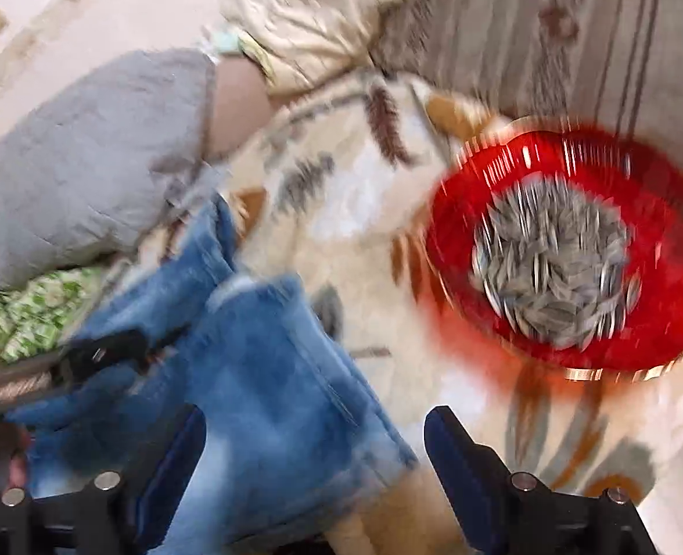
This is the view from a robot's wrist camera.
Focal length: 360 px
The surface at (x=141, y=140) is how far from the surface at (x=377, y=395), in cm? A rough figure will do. Around 50 cm
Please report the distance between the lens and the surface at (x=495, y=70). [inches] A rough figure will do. Around 13 in
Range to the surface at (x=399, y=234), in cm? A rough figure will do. Around 29 cm
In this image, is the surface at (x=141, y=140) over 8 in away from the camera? Yep
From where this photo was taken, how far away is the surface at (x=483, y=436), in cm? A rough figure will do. Around 17 cm
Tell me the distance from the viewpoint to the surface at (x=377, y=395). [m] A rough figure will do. Around 0.21 m
